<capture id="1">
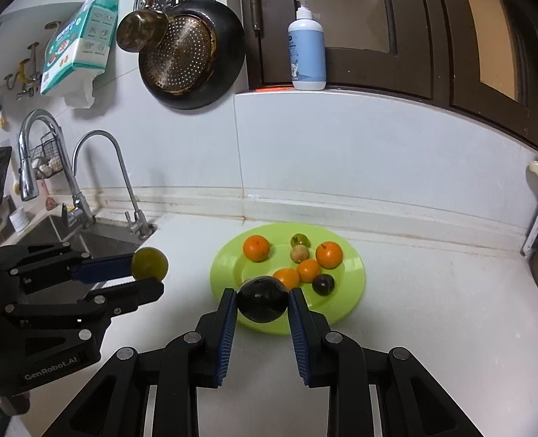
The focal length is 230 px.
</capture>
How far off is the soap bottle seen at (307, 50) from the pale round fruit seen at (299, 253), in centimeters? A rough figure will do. 32
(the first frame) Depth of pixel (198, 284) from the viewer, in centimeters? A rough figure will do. 32
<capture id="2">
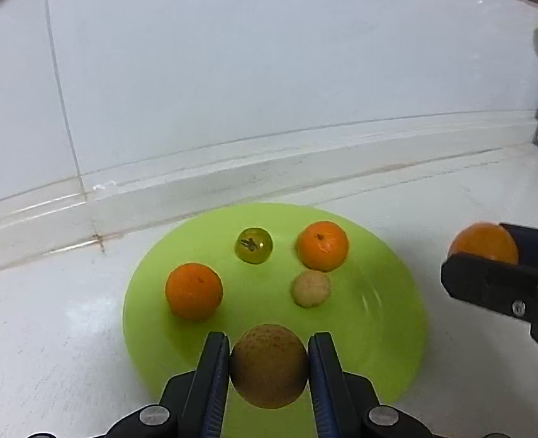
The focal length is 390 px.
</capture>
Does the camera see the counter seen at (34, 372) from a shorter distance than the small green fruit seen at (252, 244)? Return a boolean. True
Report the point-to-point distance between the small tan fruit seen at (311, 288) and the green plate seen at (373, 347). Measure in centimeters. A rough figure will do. 6
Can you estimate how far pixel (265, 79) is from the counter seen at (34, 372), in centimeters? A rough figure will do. 31
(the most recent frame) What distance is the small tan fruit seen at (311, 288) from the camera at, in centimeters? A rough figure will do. 27
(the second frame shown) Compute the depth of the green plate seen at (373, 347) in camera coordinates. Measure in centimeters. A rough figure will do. 25
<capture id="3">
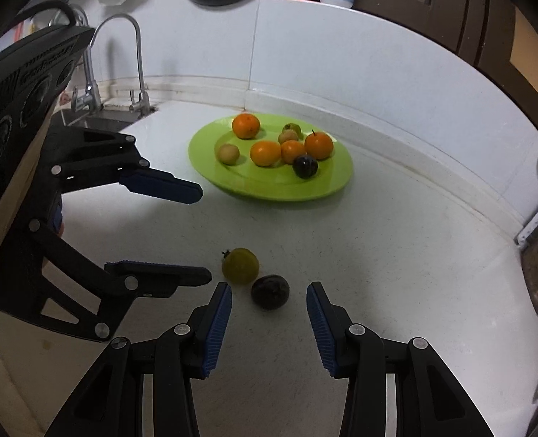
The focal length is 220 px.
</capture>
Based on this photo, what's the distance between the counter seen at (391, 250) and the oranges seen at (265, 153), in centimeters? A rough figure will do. 18
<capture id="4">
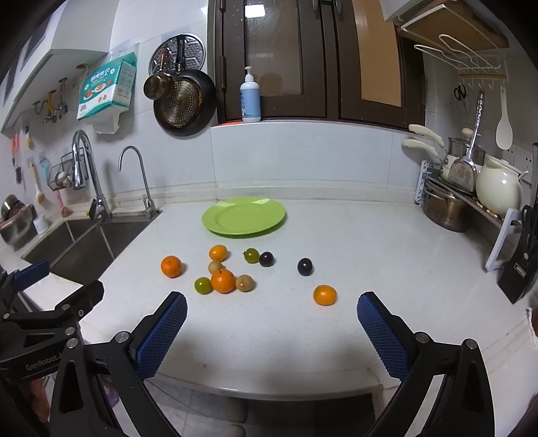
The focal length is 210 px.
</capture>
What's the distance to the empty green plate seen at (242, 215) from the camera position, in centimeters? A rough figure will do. 56
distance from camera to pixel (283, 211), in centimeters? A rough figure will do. 54
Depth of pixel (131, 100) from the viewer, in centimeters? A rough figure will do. 50
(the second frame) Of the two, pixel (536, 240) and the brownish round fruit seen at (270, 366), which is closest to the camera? brownish round fruit seen at (270, 366)
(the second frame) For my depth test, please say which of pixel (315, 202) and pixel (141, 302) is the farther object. pixel (315, 202)
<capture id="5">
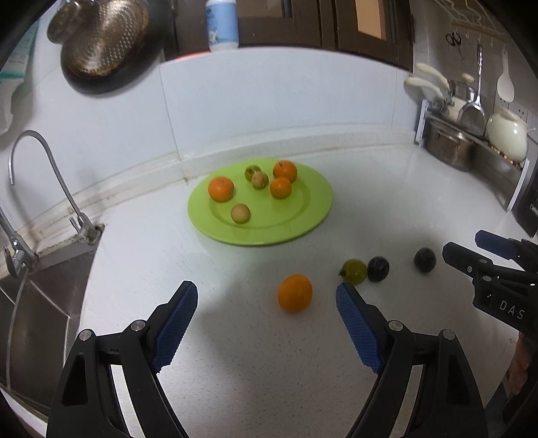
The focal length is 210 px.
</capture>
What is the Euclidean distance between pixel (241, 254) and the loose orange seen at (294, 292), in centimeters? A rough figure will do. 9
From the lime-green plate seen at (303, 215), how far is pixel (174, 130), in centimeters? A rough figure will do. 29
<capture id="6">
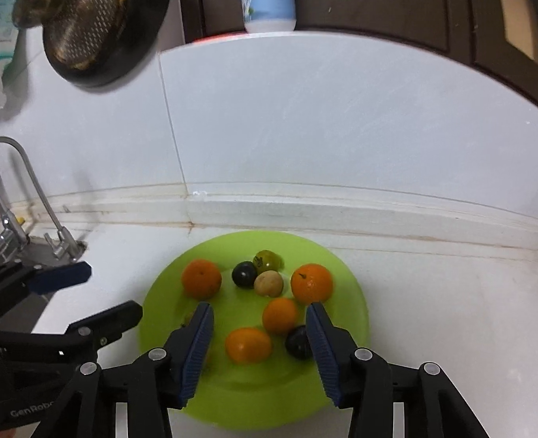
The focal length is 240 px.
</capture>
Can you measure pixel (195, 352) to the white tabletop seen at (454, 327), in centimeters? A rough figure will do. 26
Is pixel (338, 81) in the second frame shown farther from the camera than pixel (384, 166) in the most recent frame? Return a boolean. True
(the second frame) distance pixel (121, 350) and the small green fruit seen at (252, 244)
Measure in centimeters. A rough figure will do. 13
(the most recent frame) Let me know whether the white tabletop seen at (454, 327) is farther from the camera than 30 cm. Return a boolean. False
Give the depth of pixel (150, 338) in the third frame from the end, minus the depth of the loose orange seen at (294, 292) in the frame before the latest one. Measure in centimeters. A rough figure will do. -10
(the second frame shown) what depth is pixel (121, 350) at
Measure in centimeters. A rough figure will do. 25
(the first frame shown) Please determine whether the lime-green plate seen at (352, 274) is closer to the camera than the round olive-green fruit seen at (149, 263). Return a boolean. False
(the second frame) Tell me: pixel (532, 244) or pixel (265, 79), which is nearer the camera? pixel (532, 244)
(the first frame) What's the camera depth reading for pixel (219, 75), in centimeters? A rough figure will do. 31
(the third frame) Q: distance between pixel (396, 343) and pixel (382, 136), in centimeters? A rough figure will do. 36
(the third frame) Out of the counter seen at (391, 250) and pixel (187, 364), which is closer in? pixel (187, 364)
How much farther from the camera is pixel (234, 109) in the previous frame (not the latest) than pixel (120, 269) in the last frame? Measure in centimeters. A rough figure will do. 7
